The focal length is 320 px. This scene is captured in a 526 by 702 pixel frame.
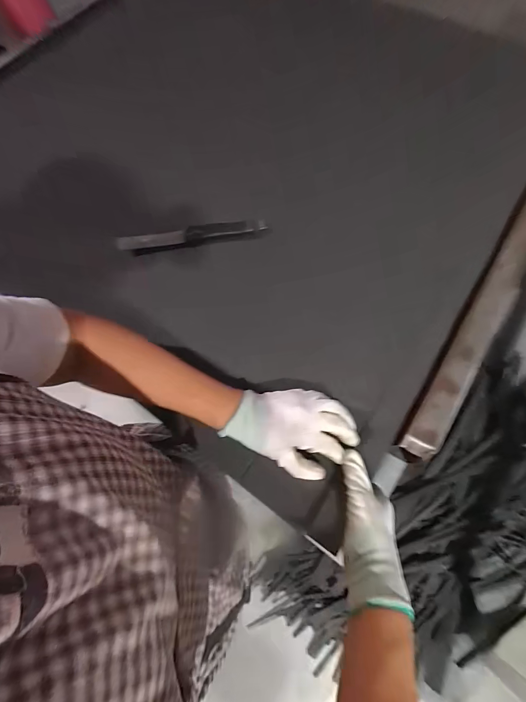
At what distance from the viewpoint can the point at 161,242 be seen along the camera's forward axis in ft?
1.58

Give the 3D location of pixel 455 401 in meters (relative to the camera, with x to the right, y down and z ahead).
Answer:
(0.238, 0.063, 0.398)

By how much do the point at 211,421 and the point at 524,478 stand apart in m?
1.09

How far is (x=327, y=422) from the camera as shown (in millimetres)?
363

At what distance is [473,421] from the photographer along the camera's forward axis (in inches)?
40.28

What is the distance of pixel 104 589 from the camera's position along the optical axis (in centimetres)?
19.9

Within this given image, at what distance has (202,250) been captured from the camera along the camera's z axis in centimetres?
49.3

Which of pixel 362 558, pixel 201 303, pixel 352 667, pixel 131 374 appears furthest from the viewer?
pixel 201 303

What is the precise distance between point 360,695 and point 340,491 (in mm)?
162

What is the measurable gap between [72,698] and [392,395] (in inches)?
15.35

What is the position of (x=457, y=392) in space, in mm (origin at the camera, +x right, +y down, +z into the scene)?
(243, 51, 402)

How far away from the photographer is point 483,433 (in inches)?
39.37

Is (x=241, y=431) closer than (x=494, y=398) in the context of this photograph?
Yes

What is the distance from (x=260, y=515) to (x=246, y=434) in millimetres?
814

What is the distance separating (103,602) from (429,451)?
351mm

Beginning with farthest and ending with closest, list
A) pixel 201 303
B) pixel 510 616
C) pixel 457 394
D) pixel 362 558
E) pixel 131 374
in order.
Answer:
pixel 510 616, pixel 201 303, pixel 457 394, pixel 131 374, pixel 362 558

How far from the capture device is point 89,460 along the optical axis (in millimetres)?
226

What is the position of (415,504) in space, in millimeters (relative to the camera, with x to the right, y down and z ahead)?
(432, 433, 906)

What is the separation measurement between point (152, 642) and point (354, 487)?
227mm

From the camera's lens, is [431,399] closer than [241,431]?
No

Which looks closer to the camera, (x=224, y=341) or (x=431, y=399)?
(x=431, y=399)

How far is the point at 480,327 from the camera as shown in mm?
420

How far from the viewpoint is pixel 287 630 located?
0.98 m
